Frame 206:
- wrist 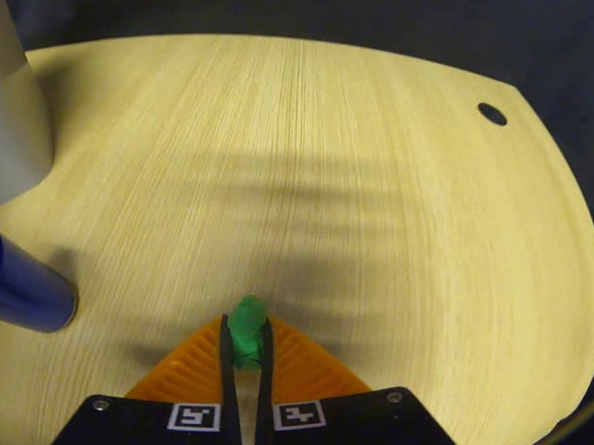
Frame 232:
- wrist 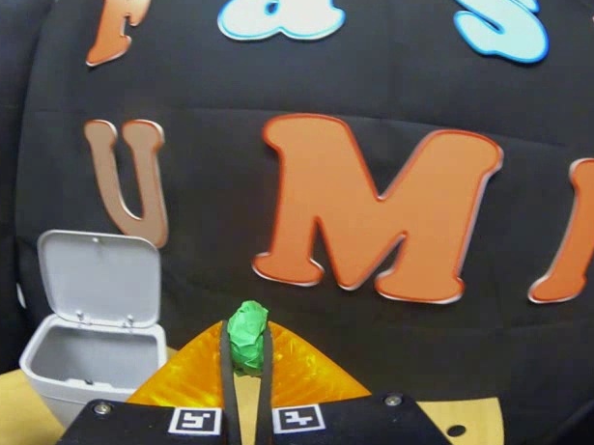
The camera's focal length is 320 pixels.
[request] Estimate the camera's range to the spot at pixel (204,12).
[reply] 19.1 inches
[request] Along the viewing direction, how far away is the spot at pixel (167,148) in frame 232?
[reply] 22.6 inches
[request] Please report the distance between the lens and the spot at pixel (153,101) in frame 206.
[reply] 11.0 inches
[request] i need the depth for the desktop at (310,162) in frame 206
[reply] 10.2 inches
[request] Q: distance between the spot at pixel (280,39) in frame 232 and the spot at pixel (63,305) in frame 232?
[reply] 25.9 inches
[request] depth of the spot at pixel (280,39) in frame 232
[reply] 18.6 inches
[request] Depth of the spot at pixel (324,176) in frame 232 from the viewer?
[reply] 20.1 inches
